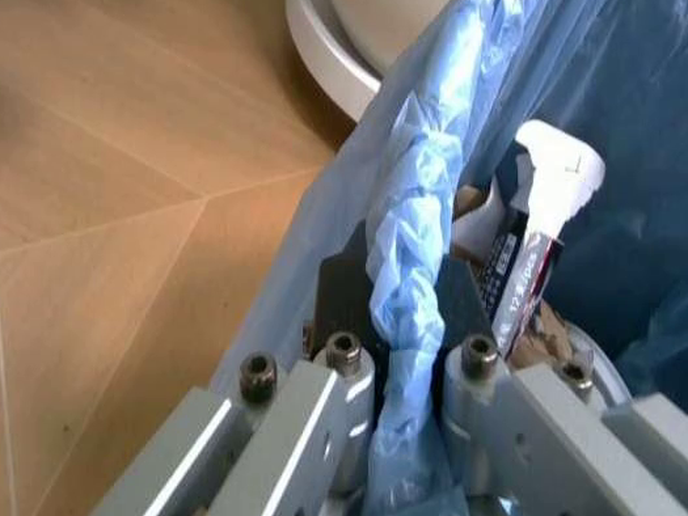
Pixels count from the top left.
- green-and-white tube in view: No
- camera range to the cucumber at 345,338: Not in view
- direct distance the white-capped tube at 541,239–the point at 662,190: 0.066 m
- closer one (the point at 590,469, the point at 634,87): The point at 590,469
- lens-to-point at 440,372 distance: 0.098 m
